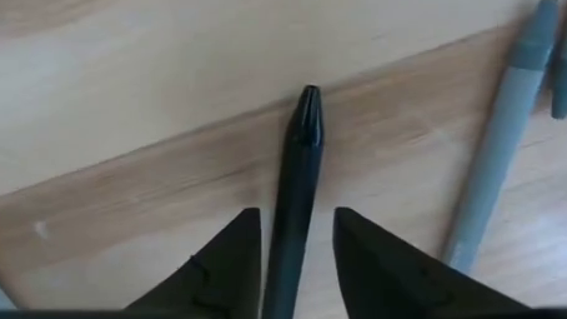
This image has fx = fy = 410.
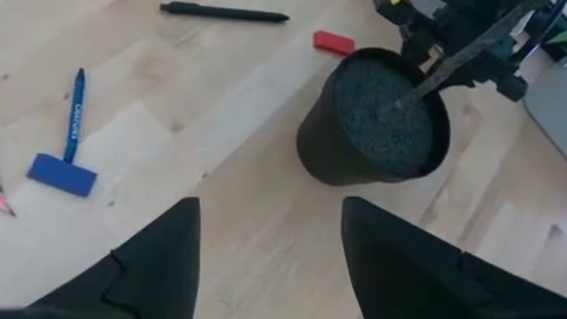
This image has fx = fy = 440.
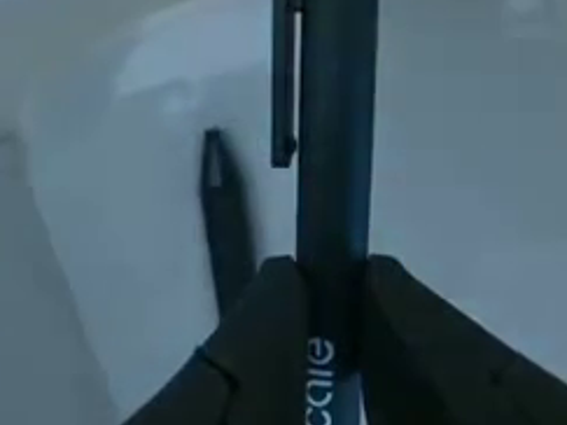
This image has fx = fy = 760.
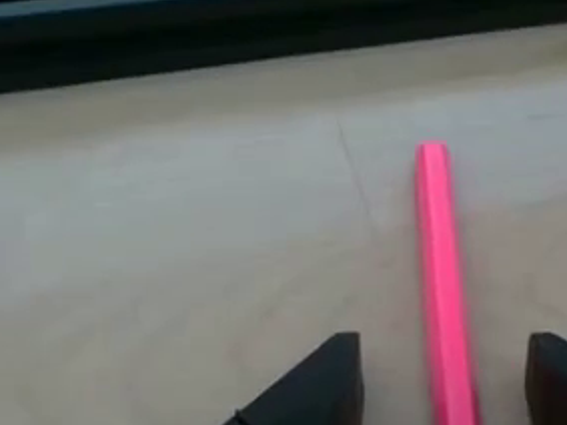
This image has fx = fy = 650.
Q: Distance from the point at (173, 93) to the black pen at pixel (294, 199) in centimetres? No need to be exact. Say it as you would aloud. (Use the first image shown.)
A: four centimetres
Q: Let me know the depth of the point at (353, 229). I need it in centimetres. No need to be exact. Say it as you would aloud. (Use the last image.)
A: fourteen centimetres
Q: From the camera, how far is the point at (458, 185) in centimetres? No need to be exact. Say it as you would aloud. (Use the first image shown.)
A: twelve centimetres
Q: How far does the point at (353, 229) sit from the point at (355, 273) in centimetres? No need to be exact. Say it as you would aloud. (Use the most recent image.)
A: one centimetre
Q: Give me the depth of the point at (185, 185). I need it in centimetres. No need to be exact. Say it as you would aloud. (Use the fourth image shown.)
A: fifteen centimetres
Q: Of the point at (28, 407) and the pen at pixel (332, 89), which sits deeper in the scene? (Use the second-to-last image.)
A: the point at (28, 407)
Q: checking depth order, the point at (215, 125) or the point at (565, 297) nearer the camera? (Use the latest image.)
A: the point at (565, 297)
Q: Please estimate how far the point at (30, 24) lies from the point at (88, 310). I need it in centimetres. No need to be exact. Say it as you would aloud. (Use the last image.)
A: eight centimetres
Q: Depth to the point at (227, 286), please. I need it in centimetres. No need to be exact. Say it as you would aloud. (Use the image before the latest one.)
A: seventeen centimetres
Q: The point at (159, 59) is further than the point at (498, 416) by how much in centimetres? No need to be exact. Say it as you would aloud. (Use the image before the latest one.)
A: ten centimetres
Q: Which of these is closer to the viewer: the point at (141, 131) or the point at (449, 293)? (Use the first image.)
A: the point at (449, 293)
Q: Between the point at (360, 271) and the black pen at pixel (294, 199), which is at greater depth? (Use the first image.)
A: the black pen at pixel (294, 199)
